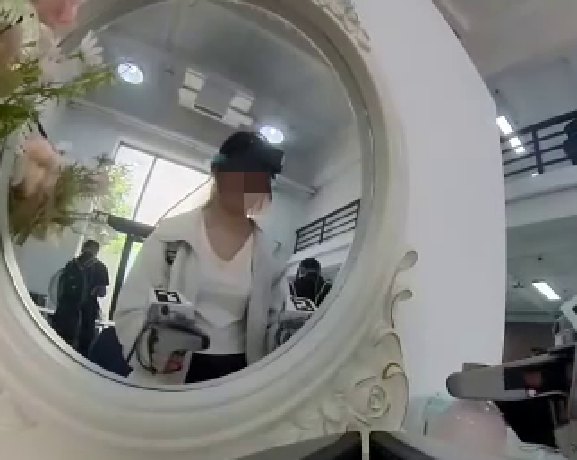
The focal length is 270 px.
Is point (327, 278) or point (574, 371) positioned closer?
point (574, 371)

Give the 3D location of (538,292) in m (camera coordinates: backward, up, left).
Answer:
(-3.343, -0.878, -4.310)

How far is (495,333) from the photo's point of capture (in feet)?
1.779

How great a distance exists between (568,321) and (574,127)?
398.2cm

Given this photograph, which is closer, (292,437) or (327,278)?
(292,437)

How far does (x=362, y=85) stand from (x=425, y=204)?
0.790ft

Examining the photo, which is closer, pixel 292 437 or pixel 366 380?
pixel 292 437

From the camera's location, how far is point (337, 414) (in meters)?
0.269

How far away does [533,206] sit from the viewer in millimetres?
2142

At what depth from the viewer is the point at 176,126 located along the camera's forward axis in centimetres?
36.4

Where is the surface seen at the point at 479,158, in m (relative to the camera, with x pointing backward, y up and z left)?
(-0.676, 0.241, -0.533)

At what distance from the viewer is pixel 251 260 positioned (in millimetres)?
339

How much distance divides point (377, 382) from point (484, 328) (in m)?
0.423

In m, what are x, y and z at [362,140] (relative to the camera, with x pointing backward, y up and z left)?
(-0.433, 0.148, -0.113)

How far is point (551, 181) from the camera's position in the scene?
6.533 ft

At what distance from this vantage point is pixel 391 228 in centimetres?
36.8

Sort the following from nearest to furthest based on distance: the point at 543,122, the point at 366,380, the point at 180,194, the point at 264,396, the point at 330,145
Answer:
the point at 264,396 < the point at 366,380 < the point at 180,194 < the point at 330,145 < the point at 543,122

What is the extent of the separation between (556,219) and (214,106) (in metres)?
3.058

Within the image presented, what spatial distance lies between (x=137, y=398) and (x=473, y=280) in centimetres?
65.3

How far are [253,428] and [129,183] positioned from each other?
31.3cm

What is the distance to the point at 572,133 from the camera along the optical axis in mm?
2175

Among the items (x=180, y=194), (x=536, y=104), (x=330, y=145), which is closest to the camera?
(x=180, y=194)

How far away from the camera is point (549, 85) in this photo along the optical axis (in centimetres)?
301.4
